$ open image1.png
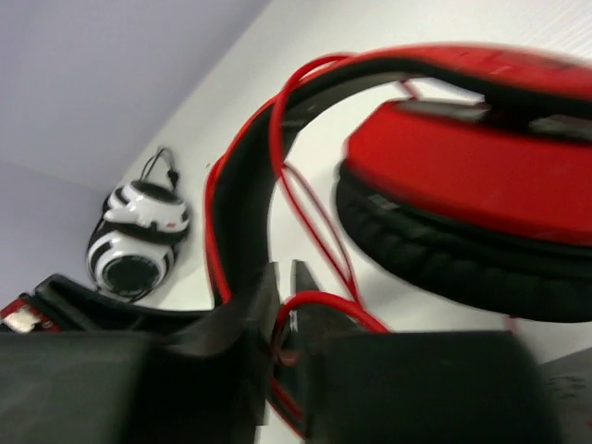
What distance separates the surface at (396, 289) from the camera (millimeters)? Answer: 258
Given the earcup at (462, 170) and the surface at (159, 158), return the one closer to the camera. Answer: earcup at (462, 170)
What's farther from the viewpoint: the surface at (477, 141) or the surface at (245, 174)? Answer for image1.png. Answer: surface at (245, 174)
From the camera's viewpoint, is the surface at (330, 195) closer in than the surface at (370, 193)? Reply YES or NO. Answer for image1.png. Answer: NO
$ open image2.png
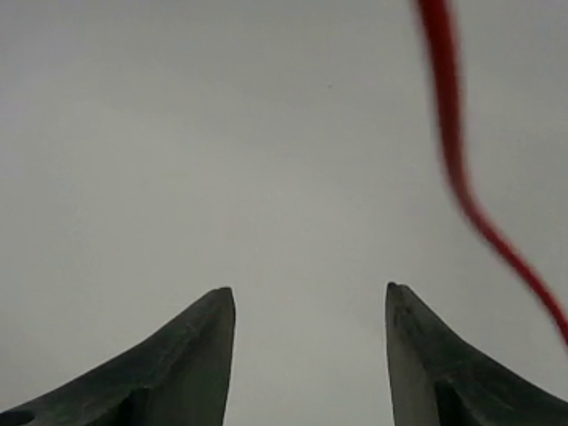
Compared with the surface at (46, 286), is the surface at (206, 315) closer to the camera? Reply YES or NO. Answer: YES
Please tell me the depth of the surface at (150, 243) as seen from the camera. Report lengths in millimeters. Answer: 352
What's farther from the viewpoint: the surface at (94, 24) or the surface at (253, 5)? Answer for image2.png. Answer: surface at (94, 24)
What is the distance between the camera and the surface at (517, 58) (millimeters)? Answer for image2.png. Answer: 272
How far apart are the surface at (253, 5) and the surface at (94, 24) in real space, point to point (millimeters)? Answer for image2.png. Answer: 138
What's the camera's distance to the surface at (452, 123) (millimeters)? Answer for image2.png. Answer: 279
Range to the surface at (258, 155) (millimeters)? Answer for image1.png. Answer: 160
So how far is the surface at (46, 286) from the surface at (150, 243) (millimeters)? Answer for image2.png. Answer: 81
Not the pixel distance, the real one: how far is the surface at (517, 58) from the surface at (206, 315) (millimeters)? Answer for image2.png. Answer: 210
